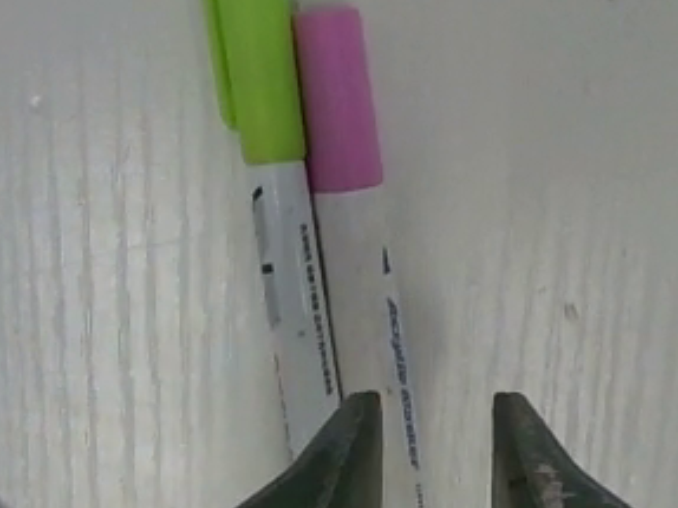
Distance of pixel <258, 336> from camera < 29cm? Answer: yes
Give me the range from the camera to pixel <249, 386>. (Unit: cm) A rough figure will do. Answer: approx. 17cm
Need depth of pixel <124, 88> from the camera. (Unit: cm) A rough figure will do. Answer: approx. 16cm
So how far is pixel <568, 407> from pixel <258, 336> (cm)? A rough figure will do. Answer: approx. 6cm
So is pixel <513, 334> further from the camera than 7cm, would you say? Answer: yes
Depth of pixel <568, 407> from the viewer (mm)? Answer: approx. 175mm
